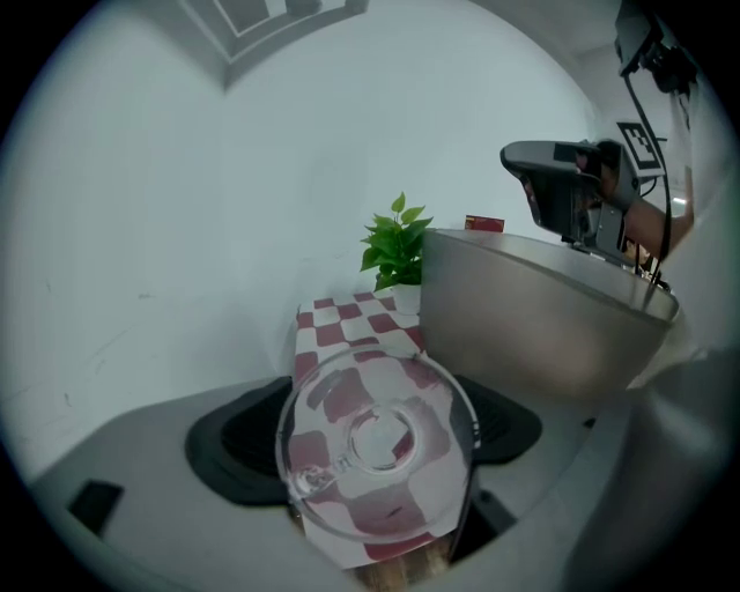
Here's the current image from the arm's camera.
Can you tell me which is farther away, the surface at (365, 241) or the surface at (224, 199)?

surface at (224, 199)

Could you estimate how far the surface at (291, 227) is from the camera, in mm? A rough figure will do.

511

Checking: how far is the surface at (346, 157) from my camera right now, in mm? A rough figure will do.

455

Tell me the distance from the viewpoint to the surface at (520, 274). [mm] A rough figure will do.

95

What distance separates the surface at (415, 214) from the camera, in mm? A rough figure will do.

315

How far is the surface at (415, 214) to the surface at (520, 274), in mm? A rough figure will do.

264

